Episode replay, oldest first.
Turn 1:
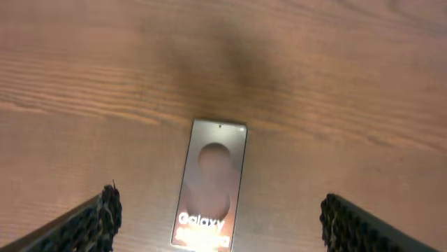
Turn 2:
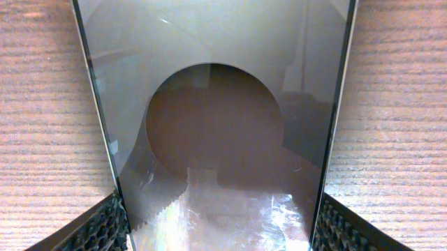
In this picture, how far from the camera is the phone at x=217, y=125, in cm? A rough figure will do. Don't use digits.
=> Eight centimetres
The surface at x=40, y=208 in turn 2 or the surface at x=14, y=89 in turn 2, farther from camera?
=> The surface at x=40, y=208 in turn 2
